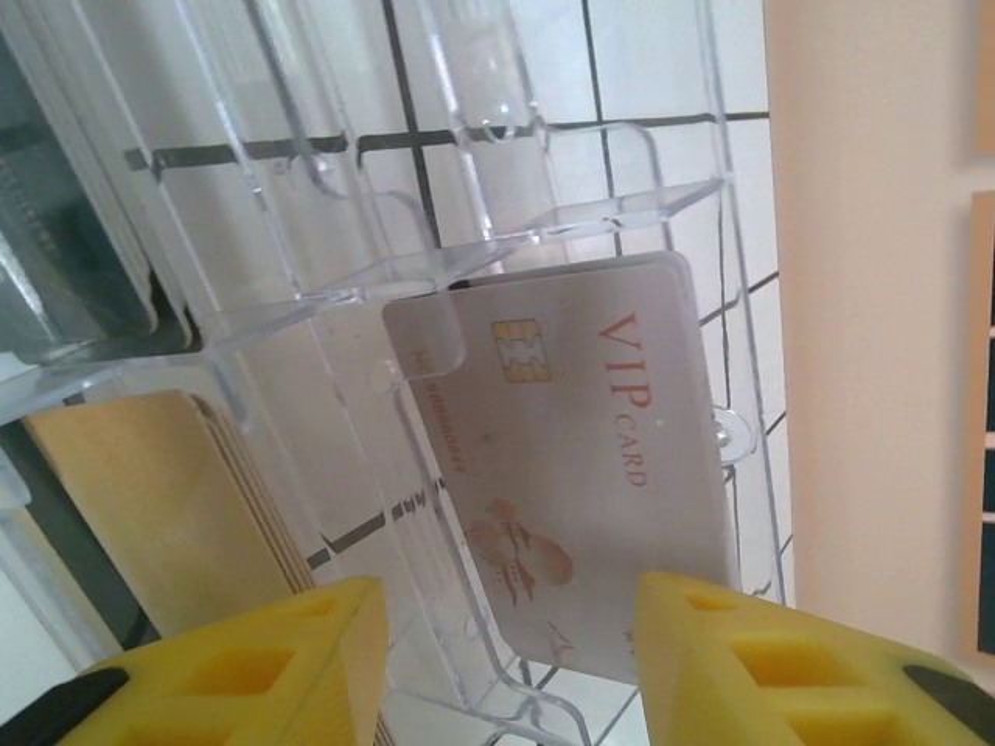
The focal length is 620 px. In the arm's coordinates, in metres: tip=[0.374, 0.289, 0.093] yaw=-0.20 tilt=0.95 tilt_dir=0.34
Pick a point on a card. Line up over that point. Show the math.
Card: at (576, 451)
Going straight down, the gripper lands at: (255, 524)
Error right in the image ≈ 0.015 m
Error up in the image ≈ 0.022 m
Image right, in the arm's axes = (cos(yaw), sin(yaw)) = (cos(-0.20), sin(-0.20)) = (0.980, -0.199)
Image up, in the arm's axes = (-sin(yaw), cos(yaw)) = (0.199, 0.980)
Move = error right · image right + error up · image up = 0.015 · (0.980, -0.199) + 0.022 · (0.199, 0.980) = (0.019, 0.019) m
New position = tip + move = (0.374, 0.289) + (0.019, 0.019) = (0.393, 0.308) m
Length of the move = √(0.019² + 0.019²) = 0.027 m
Lined up before moving (within 0.02 m)? 0.027 ≥ 0.02, so no
